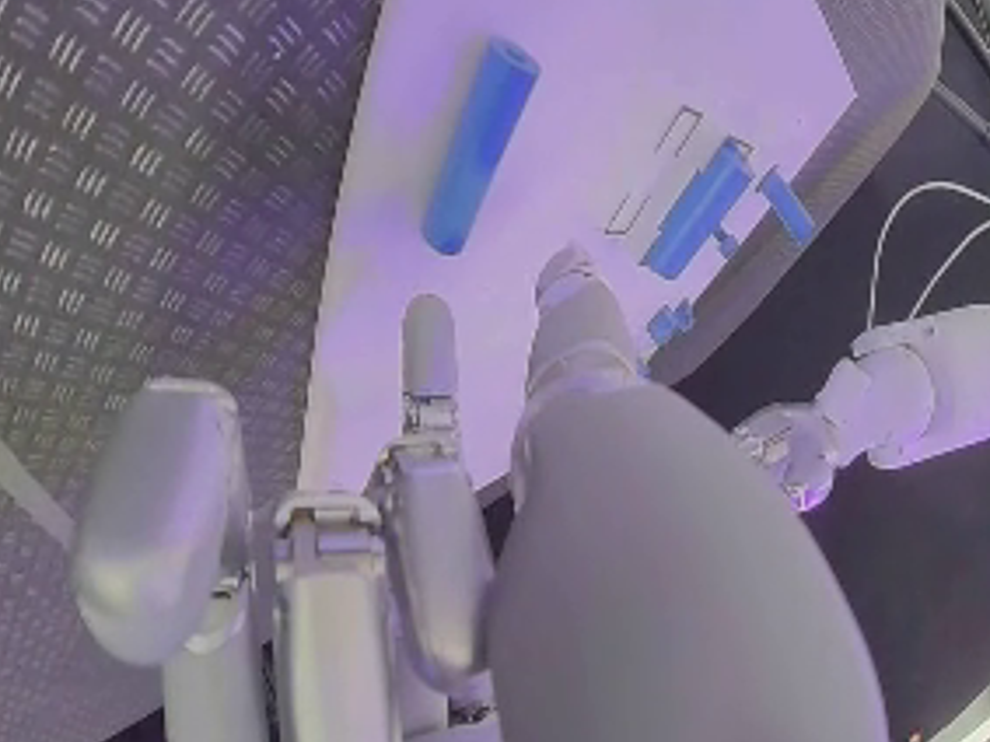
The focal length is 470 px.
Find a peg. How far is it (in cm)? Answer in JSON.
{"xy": [481, 145], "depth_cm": 11.0}
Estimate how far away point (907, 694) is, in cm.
86.1
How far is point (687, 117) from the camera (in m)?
0.158
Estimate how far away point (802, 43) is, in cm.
18.6
